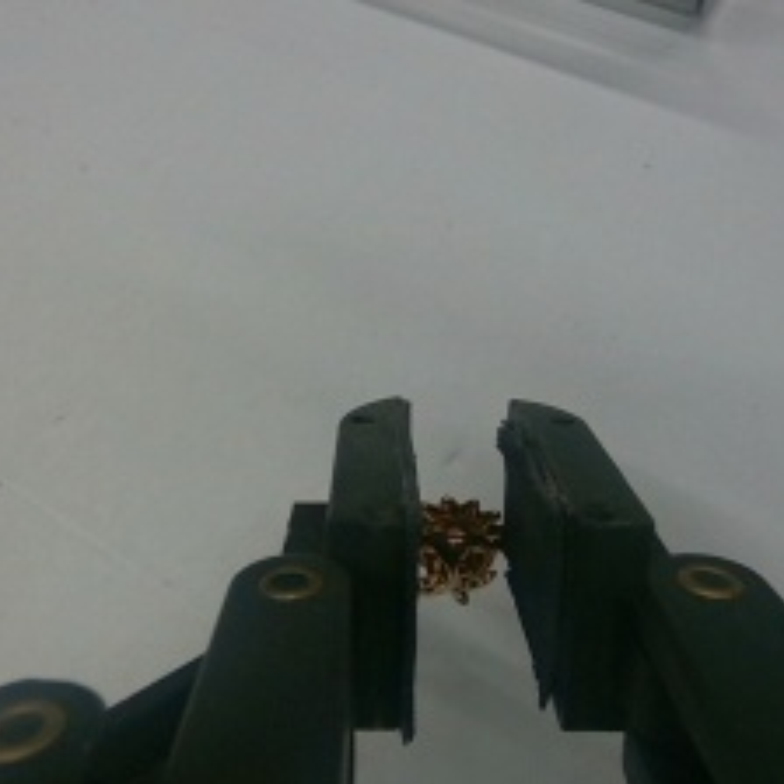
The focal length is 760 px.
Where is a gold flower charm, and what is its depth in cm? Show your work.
Position in the image: (460, 530)
Opposite edges: (455, 599), (464, 501)
Apparent size = √((464 - 455)² + (599 - 501)²) = 98 px
Physical size ≈ 1.3 cm
Depth = focal length × physical size / apparent size = 760 × 1.3 / 98 = 10.1 cm
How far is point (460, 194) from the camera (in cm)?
17.0
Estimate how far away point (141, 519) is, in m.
0.144
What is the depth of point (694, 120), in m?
0.173
